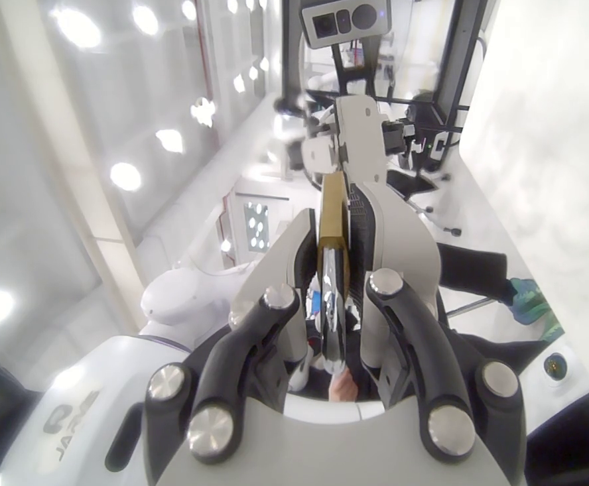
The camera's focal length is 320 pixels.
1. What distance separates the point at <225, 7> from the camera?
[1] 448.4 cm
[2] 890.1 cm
1
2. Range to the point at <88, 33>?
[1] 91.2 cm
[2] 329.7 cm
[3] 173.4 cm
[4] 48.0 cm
2
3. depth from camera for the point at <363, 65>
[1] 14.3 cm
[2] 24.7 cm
2
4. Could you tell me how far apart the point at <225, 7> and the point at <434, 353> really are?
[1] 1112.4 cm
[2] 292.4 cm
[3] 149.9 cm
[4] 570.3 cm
4
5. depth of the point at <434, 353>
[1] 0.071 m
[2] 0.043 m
1
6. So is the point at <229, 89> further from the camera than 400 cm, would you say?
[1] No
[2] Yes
2
